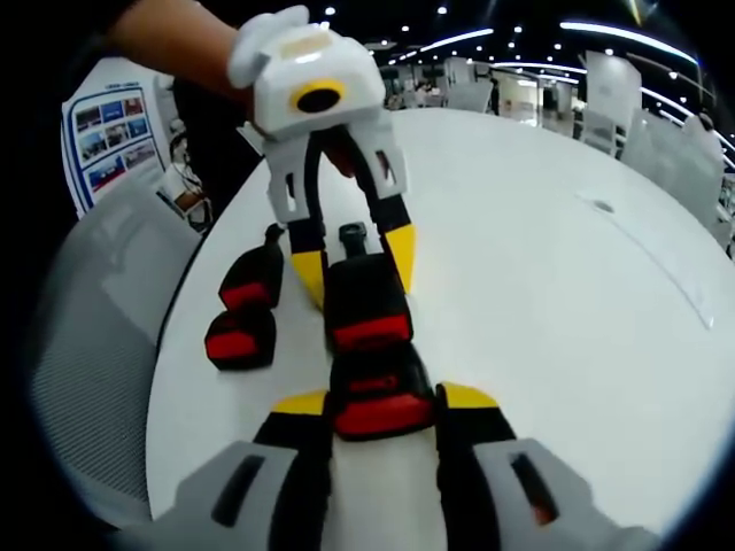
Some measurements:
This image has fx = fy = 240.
What's the range from the camera to the spot at <495, 134>? (Unit: meters) Return JSON.
=> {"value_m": 0.561}
What's the range from the camera to the spot at <518, 393>? (Unit: meters) Return JSON.
=> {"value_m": 0.112}
What's the range from the camera to the spot at <563, 382>? (Unit: meters) Return JSON.
=> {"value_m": 0.107}
What's the range from the camera to the spot at <377, 212>? (Unit: meters) Return JSON.
=> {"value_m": 0.158}
What's the range from the camera to the spot at <230, 257>? (Unit: meters) Return JSON.
=> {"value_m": 0.268}
What's the range from the camera to the spot at <513, 327>? (Unit: meters) Return JSON.
=> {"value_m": 0.144}
What is the true 3D distance from the spot at <513, 327> to the spot at <206, 364>? (Unit: meters) Return JSON.
=> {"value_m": 0.237}
Can you tell how far the spot at <206, 364> is from the camera? (Unit: meters) Return JSON.
=> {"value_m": 0.157}
